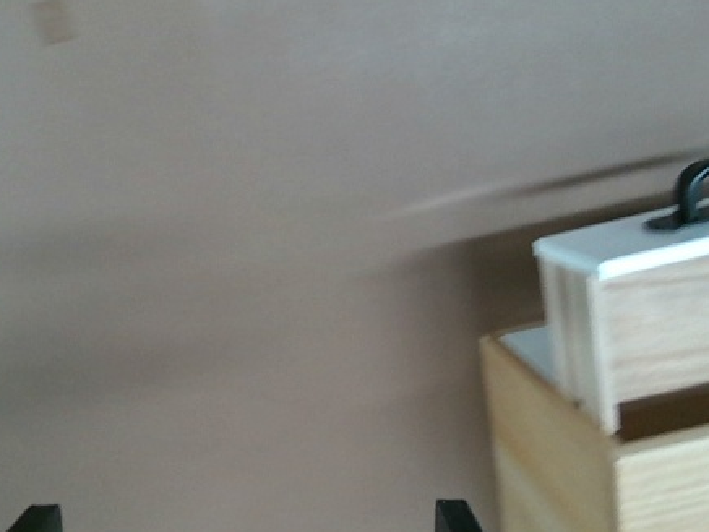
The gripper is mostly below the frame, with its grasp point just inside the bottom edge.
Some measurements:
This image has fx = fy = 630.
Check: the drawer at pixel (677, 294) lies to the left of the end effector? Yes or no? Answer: no
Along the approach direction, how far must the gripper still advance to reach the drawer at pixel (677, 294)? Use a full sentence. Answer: The remaining forward travel before the fingers are even with the drawer at pixel (677, 294) is 237mm.
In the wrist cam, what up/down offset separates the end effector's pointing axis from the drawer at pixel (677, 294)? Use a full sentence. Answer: For the arm to point straight at the drawer at pixel (677, 294), its up/down shift in the gripper's own frame is 30mm up.
